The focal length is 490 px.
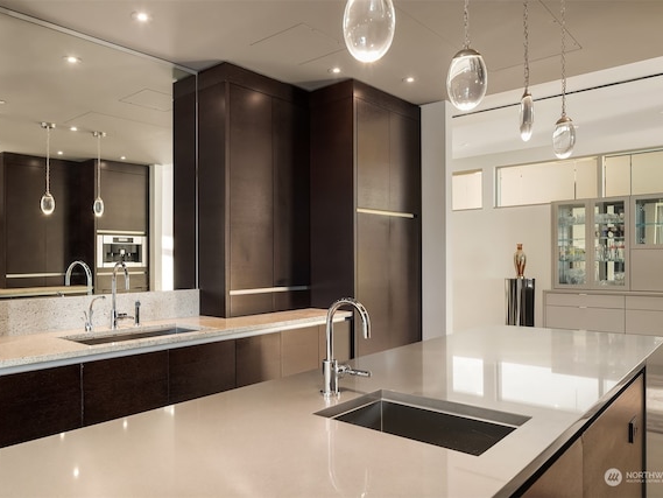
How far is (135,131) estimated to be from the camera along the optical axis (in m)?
3.46

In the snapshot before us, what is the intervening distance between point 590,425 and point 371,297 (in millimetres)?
2643

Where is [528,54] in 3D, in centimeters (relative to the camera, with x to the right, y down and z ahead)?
(139, -138, 354)

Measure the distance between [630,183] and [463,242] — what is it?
7.51 feet

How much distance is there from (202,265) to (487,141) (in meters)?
4.62

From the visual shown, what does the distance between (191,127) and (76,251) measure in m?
1.26

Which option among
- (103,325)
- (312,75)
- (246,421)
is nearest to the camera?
(246,421)

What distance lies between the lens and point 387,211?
432 cm

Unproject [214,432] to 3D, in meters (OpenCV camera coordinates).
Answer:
(-0.29, 0.45, 1.20)

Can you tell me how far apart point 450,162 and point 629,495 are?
3.19 meters

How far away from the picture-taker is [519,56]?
3575 millimetres

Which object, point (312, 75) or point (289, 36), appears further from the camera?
point (312, 75)

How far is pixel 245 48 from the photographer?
131 inches

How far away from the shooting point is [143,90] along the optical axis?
3.48m

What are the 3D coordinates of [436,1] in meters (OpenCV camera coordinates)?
(0.58, -1.37, 2.76)

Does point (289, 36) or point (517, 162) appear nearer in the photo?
point (289, 36)

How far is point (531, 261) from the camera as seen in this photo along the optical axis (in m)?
6.91

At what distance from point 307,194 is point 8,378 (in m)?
2.63

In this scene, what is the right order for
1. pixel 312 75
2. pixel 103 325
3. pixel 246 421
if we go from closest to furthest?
pixel 246 421 → pixel 103 325 → pixel 312 75

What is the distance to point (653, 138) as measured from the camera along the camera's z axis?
19.9ft

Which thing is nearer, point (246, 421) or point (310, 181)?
point (246, 421)

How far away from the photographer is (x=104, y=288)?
3187 millimetres

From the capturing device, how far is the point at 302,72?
3804 mm
